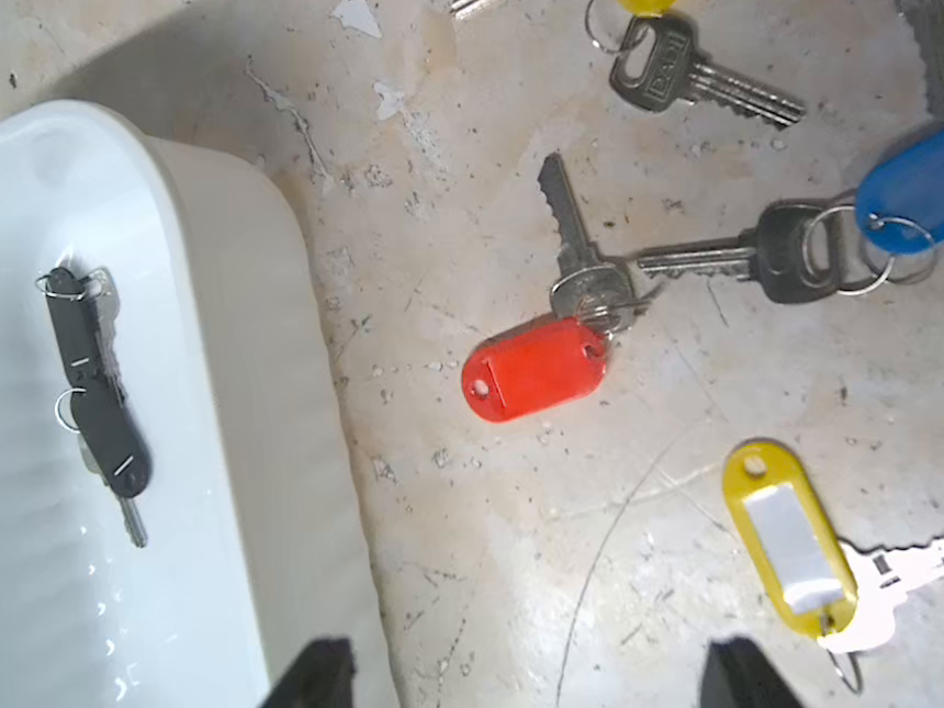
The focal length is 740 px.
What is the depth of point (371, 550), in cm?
24.9
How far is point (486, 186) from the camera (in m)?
0.226
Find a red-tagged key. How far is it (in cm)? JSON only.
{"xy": [528, 370], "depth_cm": 22.0}
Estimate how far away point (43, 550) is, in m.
0.282
